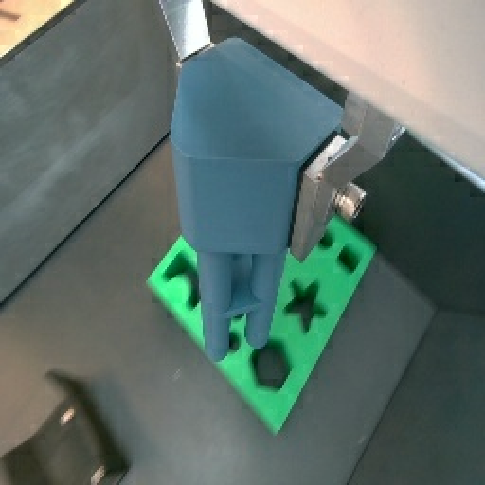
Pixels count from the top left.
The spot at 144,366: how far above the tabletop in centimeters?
0.0 cm
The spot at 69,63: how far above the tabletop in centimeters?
11.6 cm
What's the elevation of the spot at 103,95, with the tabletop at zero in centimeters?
7.6 cm
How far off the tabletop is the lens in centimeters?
43.7 cm
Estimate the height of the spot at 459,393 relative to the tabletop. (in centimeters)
5.7 cm
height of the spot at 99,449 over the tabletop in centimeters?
6.1 cm
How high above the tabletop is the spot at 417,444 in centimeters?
4.3 cm
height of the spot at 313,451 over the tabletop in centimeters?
0.0 cm
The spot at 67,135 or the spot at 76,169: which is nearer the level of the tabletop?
The spot at 76,169
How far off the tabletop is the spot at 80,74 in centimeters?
10.3 cm
